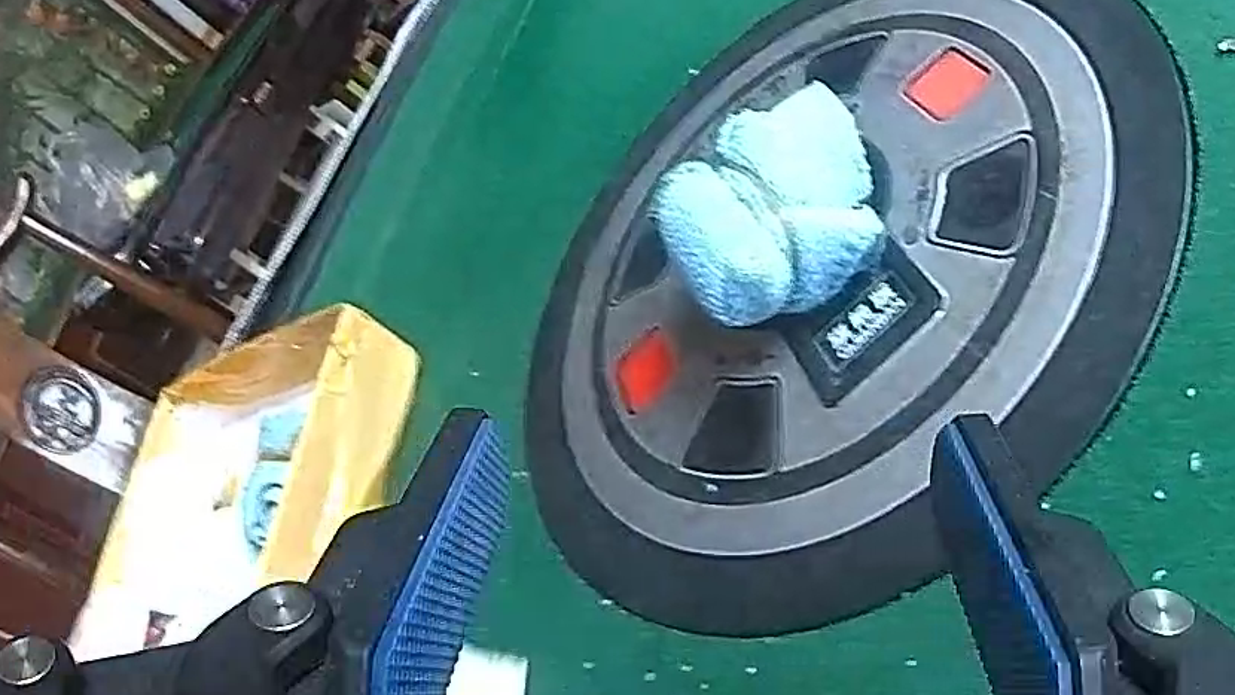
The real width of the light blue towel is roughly 5.3 cm.
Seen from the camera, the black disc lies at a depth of 22.3 cm.
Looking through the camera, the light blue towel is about 21.7 cm away.
